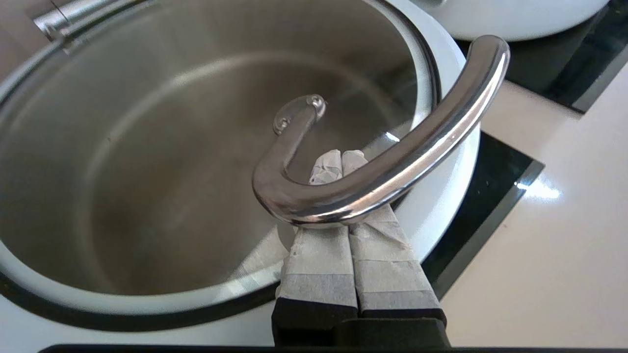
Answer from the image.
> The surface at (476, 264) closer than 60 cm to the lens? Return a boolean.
true
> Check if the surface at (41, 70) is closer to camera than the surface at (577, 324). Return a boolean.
false
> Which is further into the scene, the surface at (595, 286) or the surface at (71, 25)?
surface at (71, 25)
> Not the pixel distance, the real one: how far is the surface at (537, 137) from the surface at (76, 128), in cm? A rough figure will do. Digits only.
44
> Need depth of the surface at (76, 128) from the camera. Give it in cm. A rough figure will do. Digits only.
28
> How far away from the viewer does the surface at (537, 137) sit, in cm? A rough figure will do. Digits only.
32
